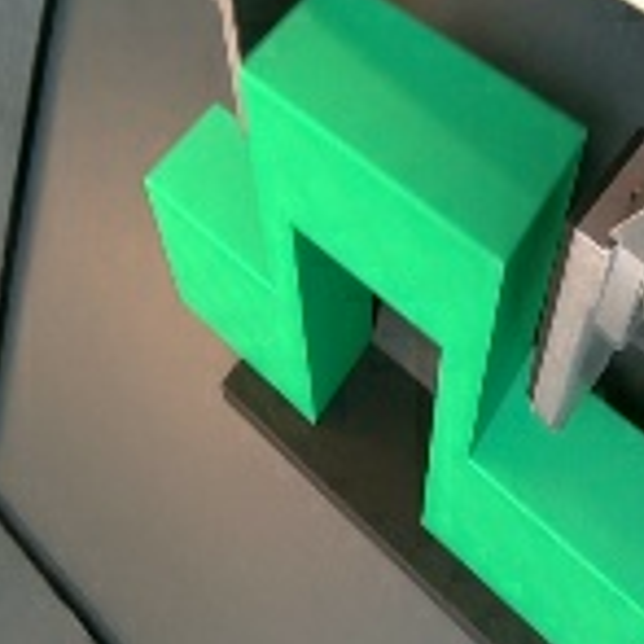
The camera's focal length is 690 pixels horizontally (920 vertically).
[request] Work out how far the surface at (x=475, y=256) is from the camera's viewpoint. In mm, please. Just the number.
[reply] 115
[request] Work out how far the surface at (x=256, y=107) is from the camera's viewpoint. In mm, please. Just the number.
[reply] 139
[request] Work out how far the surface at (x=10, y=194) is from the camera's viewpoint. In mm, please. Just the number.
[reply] 320
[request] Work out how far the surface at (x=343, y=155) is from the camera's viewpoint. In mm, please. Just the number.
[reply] 127
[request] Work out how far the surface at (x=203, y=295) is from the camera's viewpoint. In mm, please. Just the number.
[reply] 220
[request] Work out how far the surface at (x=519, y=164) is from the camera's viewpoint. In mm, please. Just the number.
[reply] 121
